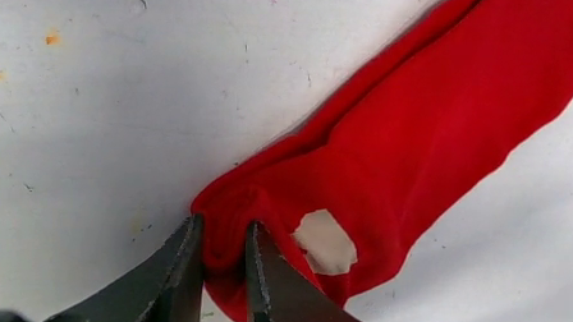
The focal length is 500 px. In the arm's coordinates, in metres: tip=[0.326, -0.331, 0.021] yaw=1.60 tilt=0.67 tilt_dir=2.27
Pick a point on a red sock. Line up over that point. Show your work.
Red sock: at (430, 116)
Where the gripper would land: (225, 230)
Offset right in the picture ~ 0.080 m
Offset up in the picture ~ 0.021 m
Picture right, in the arm's axes = (cos(yaw), sin(yaw)) = (cos(1.60), sin(1.60)) = (-0.029, 1.000)
Picture up, in the arm's axes = (-sin(yaw), cos(yaw)) = (-1.000, -0.029)
Move = offset right * picture right + offset up * picture up = 0.080 * (-0.029, 1.000) + 0.021 * (-1.000, -0.029) = (-0.023, 0.079) m
New position = tip + move = (0.326, -0.331) + (-0.023, 0.079) = (0.303, -0.252) m
Length of the move = sqrt((-0.023)**2 + 0.079**2) = 0.082 m
Lined up to begin with (within 0.02 m)? 0.082 >= 0.02, so no
